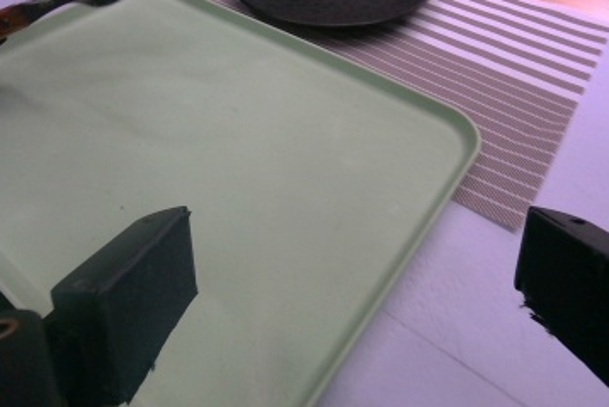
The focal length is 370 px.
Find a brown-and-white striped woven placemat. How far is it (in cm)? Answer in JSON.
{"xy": [500, 55], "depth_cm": 33.0}
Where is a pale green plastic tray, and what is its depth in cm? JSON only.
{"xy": [155, 104], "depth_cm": 28.2}
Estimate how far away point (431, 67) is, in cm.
31.6
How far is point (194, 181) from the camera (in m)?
0.24
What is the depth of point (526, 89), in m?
0.30
